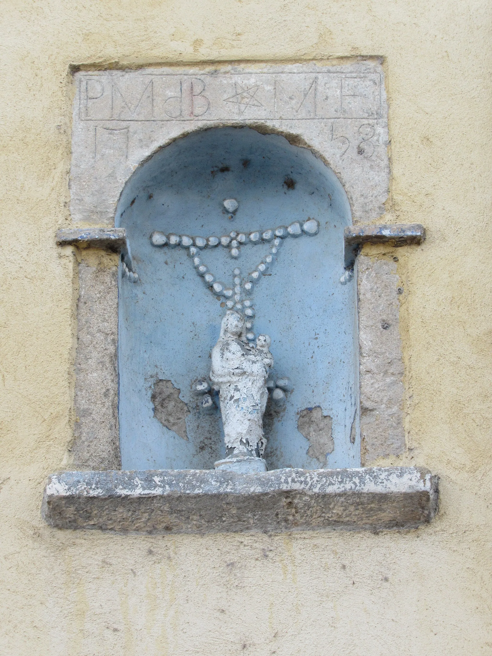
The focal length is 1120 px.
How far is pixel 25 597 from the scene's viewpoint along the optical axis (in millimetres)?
3906

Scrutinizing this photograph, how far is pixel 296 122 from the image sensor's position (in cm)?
457

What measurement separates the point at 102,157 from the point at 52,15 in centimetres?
71

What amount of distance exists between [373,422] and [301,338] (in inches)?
28.1

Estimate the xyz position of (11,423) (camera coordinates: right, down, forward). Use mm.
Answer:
(-866, 355, 4156)

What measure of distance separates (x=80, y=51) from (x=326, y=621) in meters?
2.51

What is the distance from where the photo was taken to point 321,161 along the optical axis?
4574 millimetres

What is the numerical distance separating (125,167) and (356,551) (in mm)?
1769

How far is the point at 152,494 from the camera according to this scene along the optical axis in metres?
3.93

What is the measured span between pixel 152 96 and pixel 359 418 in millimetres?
1581

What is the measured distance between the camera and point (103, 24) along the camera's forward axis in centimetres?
474

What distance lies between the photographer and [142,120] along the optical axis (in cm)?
458

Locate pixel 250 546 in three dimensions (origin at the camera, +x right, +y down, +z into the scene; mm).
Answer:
(17, 774, 3980)

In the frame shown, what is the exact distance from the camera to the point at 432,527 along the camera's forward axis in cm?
400

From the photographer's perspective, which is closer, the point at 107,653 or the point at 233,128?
the point at 107,653

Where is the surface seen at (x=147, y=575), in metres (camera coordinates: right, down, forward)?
(-0.34, 0.87, 3.94)

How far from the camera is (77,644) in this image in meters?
3.84

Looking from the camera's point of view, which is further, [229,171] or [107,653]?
[229,171]

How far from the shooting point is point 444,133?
455 centimetres

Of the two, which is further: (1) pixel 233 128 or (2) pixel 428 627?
(1) pixel 233 128

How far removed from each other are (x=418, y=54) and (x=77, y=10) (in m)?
1.45
